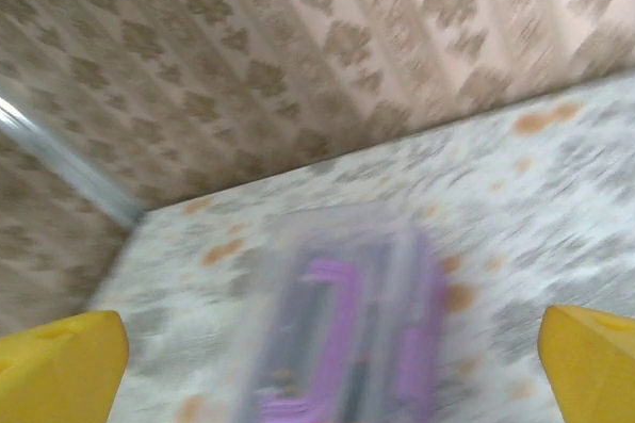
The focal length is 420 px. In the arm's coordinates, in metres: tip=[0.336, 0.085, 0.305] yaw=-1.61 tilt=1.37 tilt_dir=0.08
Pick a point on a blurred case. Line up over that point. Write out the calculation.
Blurred case: at (347, 321)
Going straight down, the gripper lands: below the picture
Offset right in the picture ~ -0.086 m
Offset up in the picture ~ 0.124 m
Picture right, in the arm's axes = (cos(yaw), sin(yaw)) = (cos(-1.61), sin(-1.61)) = (-0.039, -0.999)
Picture up, in the arm's axes = (-sin(yaw), cos(yaw)) = (0.999, -0.039)
Move = offset right * picture right + offset up * picture up = -0.086 * (-0.039, -0.999) + 0.124 * (0.999, -0.039) = (0.127, 0.081) m
New position = tip + move = (0.336, 0.085) + (0.127, 0.081) = (0.463, 0.166) m
Length of the move = sqrt(0.127**2 + 0.081**2) = 0.151 m
Lined up before moving (within 0.02 m)? 0.151 >= 0.02, so no
